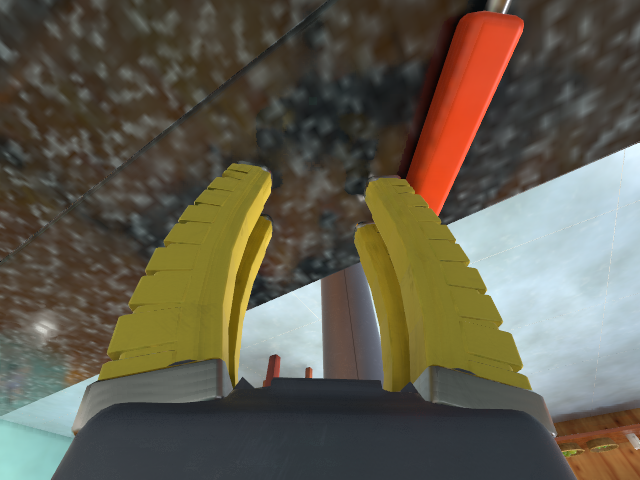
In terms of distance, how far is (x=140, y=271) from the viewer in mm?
219

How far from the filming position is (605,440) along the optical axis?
2.49 m

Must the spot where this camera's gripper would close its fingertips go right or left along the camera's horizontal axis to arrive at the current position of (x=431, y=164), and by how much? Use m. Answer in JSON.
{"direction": "right", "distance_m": 0.064}

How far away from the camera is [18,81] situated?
5.32 inches

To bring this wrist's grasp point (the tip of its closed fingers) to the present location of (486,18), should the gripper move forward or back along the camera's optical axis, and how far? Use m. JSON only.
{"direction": "back", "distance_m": 0.038}

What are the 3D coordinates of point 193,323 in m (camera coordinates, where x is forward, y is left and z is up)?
(0.064, 0.031, -0.020)

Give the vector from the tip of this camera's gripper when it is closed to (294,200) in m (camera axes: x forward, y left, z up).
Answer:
(0.035, 0.016, 0.011)

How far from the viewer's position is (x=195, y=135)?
153 millimetres

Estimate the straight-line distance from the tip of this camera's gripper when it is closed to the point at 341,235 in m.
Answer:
0.06

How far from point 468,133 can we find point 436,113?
0.065ft

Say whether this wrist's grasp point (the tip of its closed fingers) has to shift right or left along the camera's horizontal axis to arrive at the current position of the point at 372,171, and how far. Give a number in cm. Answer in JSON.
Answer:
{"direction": "right", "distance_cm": 3.6}

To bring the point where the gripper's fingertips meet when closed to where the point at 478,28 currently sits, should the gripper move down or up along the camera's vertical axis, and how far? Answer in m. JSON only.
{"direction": "up", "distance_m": 0.072}

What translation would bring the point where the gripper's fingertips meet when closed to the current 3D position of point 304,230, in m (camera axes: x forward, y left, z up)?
(0.050, 0.010, -0.010)

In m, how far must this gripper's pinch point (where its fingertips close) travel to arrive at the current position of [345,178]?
0.04

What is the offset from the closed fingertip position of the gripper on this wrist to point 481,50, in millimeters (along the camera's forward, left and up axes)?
(-32, -72, 66)

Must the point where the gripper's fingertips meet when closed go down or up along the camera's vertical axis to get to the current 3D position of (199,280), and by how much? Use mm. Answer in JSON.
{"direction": "down", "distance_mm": 28}

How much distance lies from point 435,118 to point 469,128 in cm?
1.8

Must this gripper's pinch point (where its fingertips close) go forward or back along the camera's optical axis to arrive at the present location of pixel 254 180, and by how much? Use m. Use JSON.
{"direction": "back", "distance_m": 0.026}

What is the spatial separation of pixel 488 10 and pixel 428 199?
3.45 inches

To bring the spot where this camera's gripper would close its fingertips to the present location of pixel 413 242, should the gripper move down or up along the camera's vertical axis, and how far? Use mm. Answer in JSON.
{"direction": "down", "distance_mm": 18}
